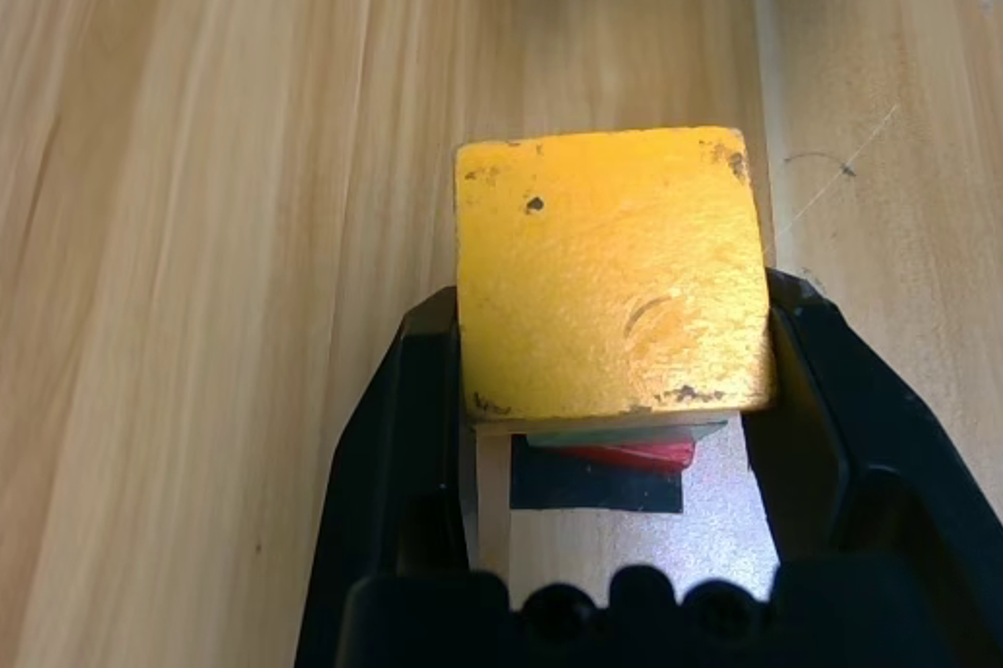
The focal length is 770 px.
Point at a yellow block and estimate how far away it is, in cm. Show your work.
Pixel: (616, 295)
Opposite edges: (457, 290), (761, 271)
Size in the image = √((761 - 457)² + (290 - 271)²) = 305 px
True size ≈ 4.2 cm
Depth = focal length · true size / size in the image = 770 · 4.2 / 305 = 10.6 cm
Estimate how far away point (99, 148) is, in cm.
26.4
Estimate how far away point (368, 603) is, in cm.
6.2
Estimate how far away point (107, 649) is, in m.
0.212
